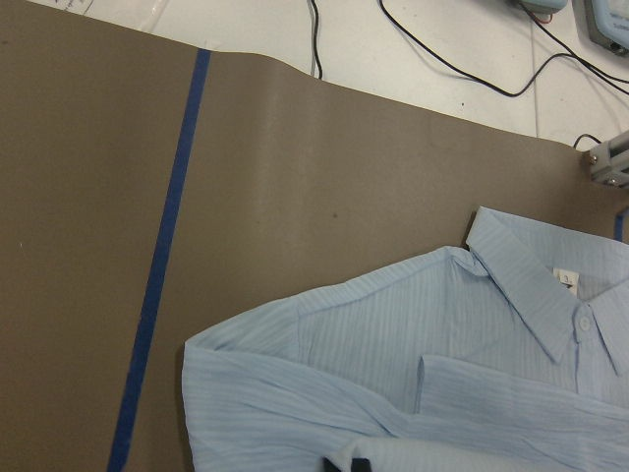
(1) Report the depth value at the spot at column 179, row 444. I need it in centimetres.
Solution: Estimated at 28.4 centimetres.
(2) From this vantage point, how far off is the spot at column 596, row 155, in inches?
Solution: Its depth is about 16.9 inches.
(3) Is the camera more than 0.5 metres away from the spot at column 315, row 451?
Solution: nope
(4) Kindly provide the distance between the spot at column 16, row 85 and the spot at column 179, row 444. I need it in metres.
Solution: Looks like 0.267 metres.
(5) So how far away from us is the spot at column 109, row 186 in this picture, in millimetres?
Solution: Looks like 315 millimetres.
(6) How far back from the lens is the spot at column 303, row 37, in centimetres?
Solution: I'd say 52.0 centimetres.
